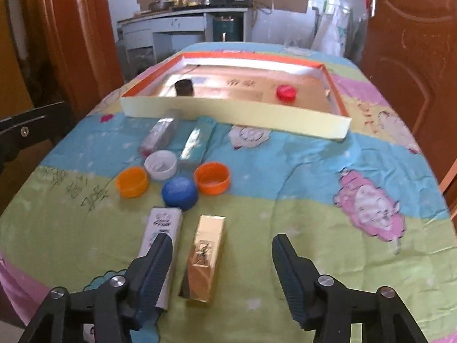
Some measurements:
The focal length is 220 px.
### Which way should the cartoon-print cloth at (352, 158) slide to reach the nearer side edge of the photo, left or right?
A: left B: right
B

### Compared with the white cap at (161, 164), which side edge of the frame is the red cap at (285, 92) farther from, right or left?
A: left B: right
A

### Cutting away the image from the top down, is the blue cap at (180, 192) gone before the black cap at (184, 87)?
A: no B: yes
A

### To shift the view from the red cap at (285, 92) toward the white cap at (161, 164), should the camera pan right or left?
A: right B: left
B

